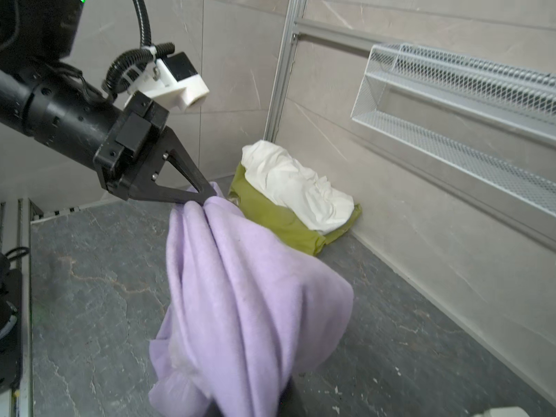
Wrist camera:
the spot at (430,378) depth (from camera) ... 44.4cm
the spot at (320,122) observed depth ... 73.9cm
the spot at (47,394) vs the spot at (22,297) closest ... the spot at (47,394)
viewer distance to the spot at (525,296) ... 49.0cm
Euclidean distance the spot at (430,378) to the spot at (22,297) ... 72.2cm
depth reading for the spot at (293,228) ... 54.9cm
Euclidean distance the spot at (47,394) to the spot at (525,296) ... 80.5cm
